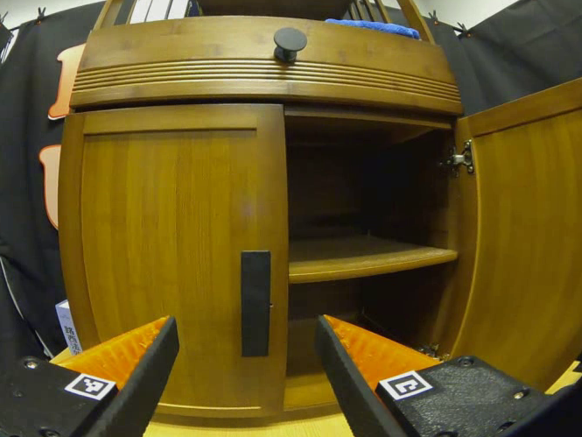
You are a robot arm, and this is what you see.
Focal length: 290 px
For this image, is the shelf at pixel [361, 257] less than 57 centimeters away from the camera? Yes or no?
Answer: Yes
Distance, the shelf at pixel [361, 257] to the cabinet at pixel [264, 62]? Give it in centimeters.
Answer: 31.8 centimeters
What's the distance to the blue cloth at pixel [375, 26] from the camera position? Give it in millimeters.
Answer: 334 millimeters
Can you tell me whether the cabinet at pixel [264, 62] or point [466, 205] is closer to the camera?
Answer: The cabinet at pixel [264, 62]
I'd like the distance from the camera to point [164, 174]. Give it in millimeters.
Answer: 276 millimeters
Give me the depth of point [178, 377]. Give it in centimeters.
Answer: 30.1 centimeters
